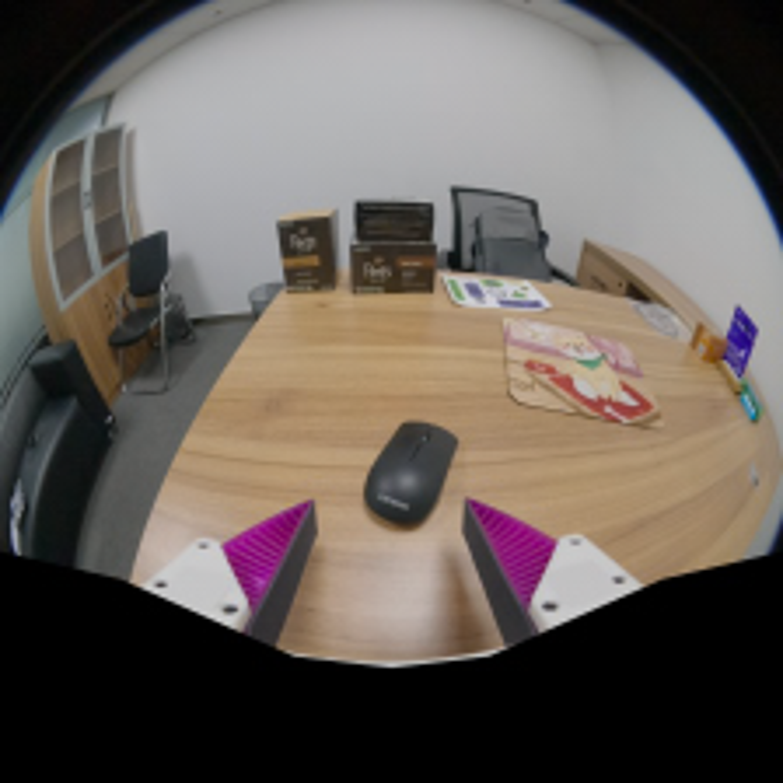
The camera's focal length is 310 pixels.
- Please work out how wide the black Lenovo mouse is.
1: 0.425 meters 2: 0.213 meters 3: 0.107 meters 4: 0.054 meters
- 4: 0.054 meters
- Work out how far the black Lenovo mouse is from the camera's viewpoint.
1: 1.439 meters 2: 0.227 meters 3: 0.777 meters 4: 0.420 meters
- 2: 0.227 meters
